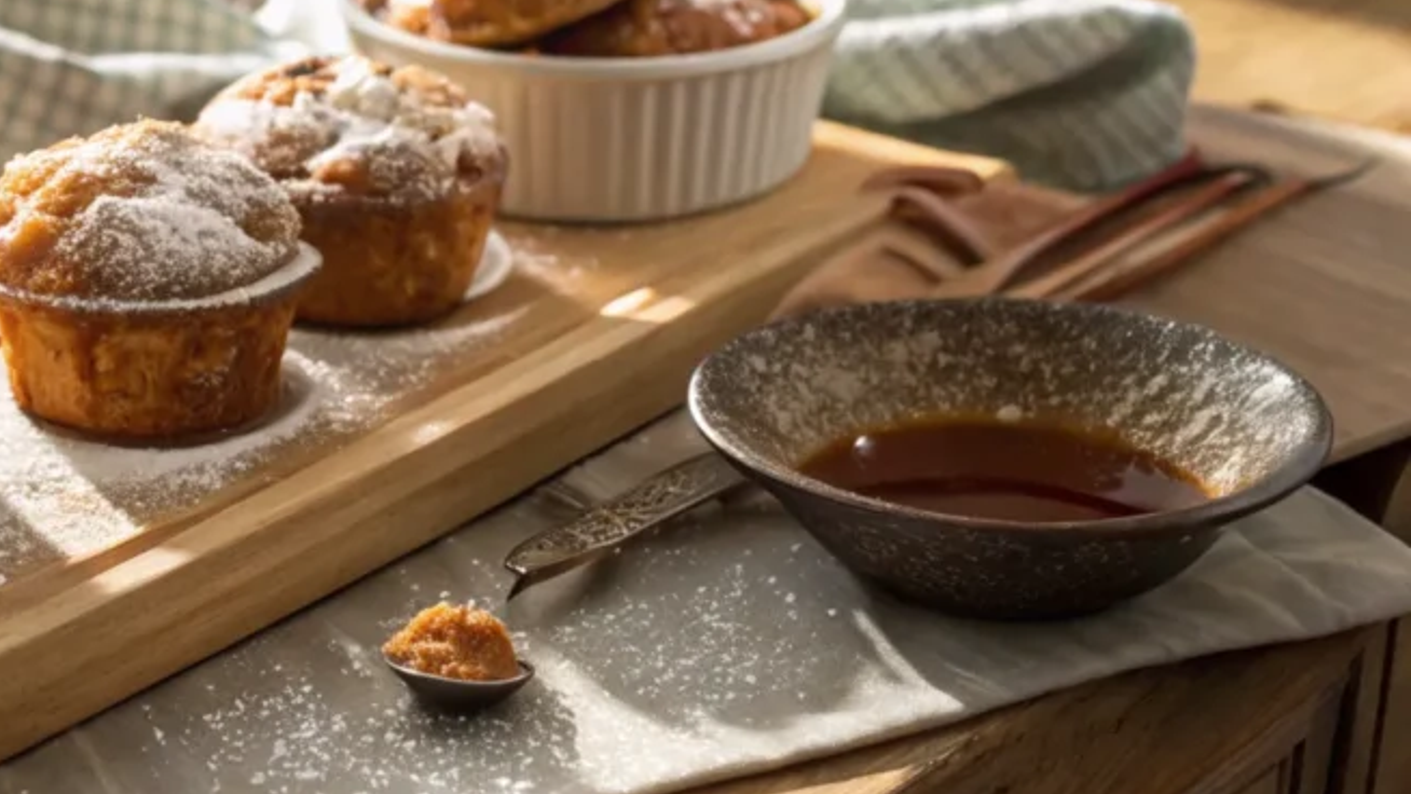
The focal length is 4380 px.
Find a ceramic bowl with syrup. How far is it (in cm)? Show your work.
Pixel: (1010, 445)
Opposite edges: (700, 428), (1323, 462)
Span in pixels = sqrt((1323 - 700)^2 + (462 - 428)^2) = 624 px
Real span ≈ 13.9 cm
Distance from the camera = focal length * real span / span in pixels = 4380 * 13.9 / 624 = 97.6 cm
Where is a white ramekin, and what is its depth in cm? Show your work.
Pixel: (626, 98)
Opposite edges: (354, 44), (818, 115)
Span in pixels = sqrt((818 - 354)^2 + (115 - 44)^2) = 469 px
Real span ≈ 12.0 cm
Distance from the camera = focal length * real span / span in pixels = 4380 * 12.0 / 469 = 112.1 cm
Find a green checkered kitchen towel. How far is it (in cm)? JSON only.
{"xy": [156, 48], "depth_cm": 125.2}
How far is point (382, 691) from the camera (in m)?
0.94
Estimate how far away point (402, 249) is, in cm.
104.4
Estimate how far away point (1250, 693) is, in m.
0.95
